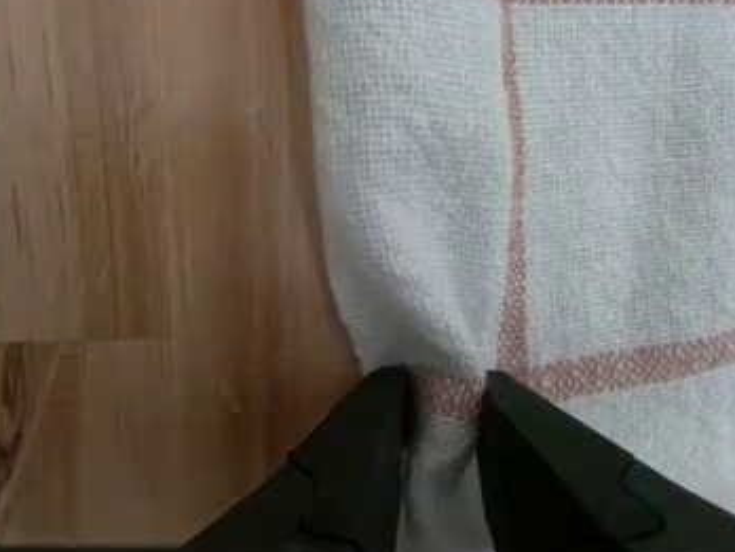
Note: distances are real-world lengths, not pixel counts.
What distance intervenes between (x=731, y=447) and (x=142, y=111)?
0.120m

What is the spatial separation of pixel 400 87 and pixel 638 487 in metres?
0.062

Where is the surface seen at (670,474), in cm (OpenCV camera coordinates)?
(5.6, 3.7, 12.4)

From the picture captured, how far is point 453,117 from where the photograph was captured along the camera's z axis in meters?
0.103

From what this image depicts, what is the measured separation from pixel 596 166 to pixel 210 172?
0.212 feet

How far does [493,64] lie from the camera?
10.7cm

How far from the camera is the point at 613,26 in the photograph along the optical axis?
4.58 inches

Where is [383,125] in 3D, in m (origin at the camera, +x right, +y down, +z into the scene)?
(0.002, -0.022, 0.099)

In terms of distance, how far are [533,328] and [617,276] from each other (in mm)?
19

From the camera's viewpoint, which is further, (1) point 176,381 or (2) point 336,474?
(1) point 176,381

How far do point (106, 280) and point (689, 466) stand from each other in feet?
0.350

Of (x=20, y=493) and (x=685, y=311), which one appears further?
(x=685, y=311)

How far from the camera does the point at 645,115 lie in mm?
120

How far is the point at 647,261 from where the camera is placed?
0.121 metres

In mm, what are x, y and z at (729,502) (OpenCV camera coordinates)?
(70, 43, 129)

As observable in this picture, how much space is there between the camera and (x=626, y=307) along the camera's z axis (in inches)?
4.69

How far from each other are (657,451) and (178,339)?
0.285 feet

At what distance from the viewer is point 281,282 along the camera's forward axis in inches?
3.99

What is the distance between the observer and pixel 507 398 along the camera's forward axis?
9.2cm

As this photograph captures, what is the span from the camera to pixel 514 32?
0.363 feet

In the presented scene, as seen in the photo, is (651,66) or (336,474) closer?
(336,474)
